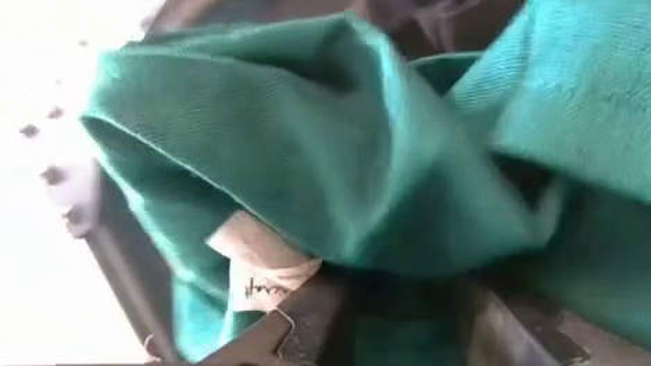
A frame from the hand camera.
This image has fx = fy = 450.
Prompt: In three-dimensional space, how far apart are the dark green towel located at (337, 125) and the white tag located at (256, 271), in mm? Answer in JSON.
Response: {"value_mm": 33}

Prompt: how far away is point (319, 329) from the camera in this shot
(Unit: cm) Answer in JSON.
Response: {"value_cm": 6.7}

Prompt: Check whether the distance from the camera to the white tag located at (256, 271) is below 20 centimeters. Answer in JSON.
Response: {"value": true}

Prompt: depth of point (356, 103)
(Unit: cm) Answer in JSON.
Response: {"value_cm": 9.1}

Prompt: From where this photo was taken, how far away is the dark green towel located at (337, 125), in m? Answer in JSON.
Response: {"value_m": 0.087}

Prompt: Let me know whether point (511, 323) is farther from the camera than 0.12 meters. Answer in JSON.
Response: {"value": false}

